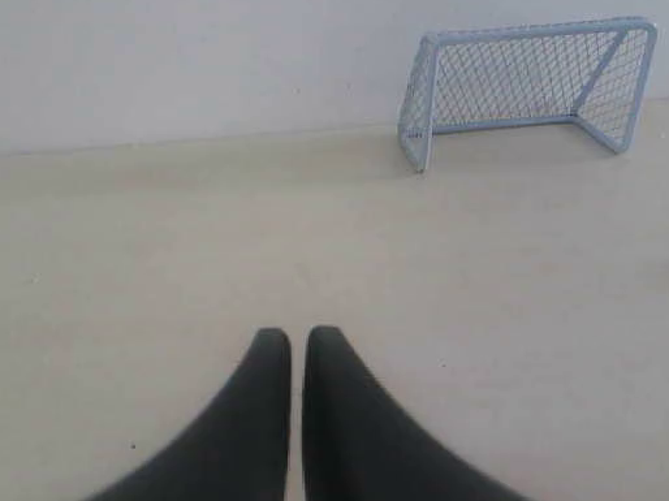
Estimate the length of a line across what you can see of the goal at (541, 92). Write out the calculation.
Physical size ≈ 22.5 cm
Endpoints: (402, 104), (646, 84)
Apparent size = √((646 − 402)² + (104 − 84)²) = 245 px
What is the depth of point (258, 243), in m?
0.518
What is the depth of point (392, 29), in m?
0.663
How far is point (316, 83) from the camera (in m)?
0.683
